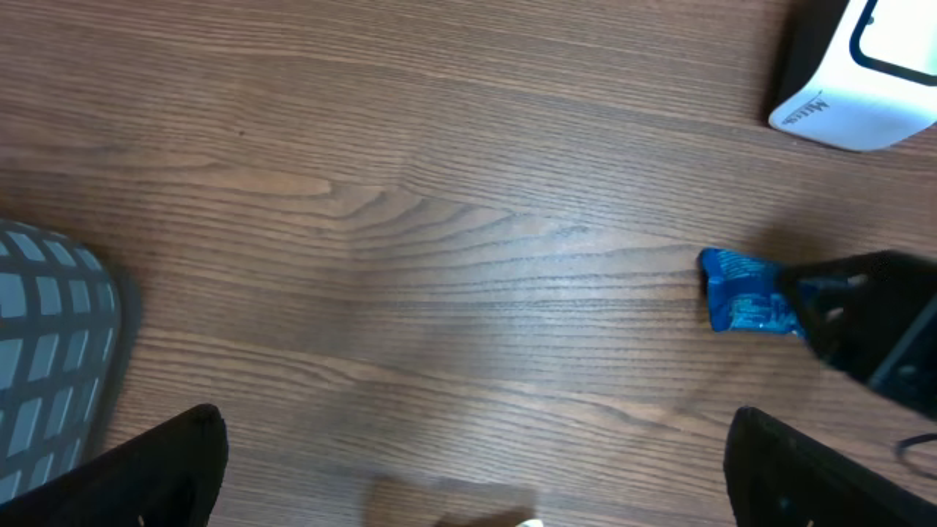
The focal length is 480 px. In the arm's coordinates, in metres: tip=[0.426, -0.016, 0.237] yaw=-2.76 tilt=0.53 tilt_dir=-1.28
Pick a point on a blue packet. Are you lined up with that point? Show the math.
Blue packet: pixel (750, 308)
Where the gripper would land: (449, 338)
Offset right in the image: about 0.204 m
Offset up in the image: about 0.024 m
Image right, in the arm's axes = (cos(yaw), sin(yaw)) = (cos(-2.76), sin(-2.76)) = (-0.928, -0.372)
Image up, in the arm's axes = (-sin(yaw), cos(yaw)) = (0.372, -0.928)
Move = offset right * image right + offset up * image up = 0.204 * (-0.928, -0.372) + 0.024 * (0.372, -0.928) = (-0.180, -0.098) m
Goal = tip + move = (0.426, -0.016) + (-0.180, -0.098) = (0.246, -0.114) m
Distance to move = sqrt((-0.180)^2 + (-0.098)^2) = 0.205 m
Lined up (within 0.02 m)? 0.205 >= 0.02, so no
